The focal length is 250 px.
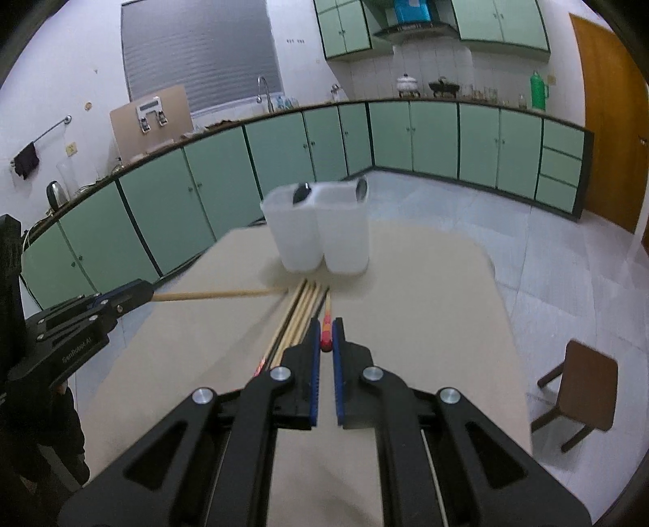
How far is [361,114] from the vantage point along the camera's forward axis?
6.804 feet

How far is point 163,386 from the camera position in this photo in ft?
0.825

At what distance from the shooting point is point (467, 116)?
148.1 centimetres

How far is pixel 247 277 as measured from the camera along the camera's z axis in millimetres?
418

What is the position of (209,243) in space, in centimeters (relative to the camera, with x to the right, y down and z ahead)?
(-76.7, -14.5, 152.1)

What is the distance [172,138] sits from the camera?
1236 mm

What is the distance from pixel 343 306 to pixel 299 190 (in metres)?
0.189

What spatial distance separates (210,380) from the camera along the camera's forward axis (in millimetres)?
260

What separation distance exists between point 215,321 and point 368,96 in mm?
3047

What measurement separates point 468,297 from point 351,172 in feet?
7.045

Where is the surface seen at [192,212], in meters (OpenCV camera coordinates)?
(-0.826, -0.329, 1.356)

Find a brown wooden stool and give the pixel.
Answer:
(581, 390)

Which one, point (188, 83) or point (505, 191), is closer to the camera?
point (188, 83)

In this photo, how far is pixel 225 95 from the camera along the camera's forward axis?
63.50 inches

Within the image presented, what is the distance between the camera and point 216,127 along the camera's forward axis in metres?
1.326

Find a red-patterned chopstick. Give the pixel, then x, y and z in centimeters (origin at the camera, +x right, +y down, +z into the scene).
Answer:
[327, 335], at (0.1, 3.3, 11.4)

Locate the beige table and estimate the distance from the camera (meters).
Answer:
(426, 309), 0.303 meters

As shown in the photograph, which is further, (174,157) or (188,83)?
(188,83)

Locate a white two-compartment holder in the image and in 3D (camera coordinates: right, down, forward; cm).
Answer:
(321, 232), at (-0.6, -4.7, 34.6)

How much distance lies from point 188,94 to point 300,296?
2032 millimetres

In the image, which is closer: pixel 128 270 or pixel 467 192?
pixel 128 270
